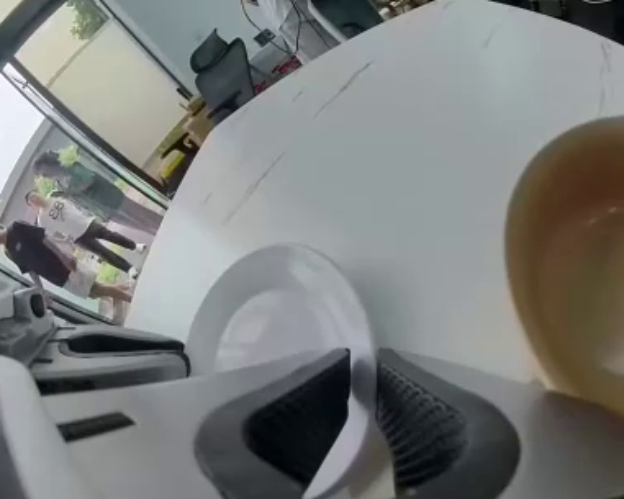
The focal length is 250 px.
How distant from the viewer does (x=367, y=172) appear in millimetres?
189

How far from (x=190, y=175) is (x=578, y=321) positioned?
61.3 cm

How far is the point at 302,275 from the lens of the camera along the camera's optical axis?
0.145 m

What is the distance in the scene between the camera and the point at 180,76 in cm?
198.4

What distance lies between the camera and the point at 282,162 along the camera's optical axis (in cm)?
28.2

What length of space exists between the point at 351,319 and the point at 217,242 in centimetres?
20.6

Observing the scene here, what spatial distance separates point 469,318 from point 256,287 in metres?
0.126

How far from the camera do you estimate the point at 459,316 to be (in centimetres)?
10.4

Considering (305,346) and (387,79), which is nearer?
(305,346)

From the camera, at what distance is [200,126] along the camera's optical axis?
1917 mm

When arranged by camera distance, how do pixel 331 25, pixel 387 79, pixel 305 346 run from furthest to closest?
pixel 331 25 > pixel 387 79 > pixel 305 346

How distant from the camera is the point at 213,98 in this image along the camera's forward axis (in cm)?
147.4

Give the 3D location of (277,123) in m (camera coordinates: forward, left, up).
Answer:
(0.366, 0.060, 0.196)

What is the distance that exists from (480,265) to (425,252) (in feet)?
0.105

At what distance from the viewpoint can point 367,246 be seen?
156 millimetres

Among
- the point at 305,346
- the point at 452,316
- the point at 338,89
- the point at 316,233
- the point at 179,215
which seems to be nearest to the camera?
the point at 452,316

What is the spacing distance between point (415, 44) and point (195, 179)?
45.1 centimetres

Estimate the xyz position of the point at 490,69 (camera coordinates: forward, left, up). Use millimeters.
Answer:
(160, -162, 173)

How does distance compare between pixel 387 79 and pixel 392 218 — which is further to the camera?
pixel 387 79

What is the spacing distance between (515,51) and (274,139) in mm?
319

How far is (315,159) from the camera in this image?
245mm

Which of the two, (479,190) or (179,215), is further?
(179,215)

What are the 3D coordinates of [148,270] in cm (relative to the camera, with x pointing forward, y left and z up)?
(38.8, 26.9, -3.7)
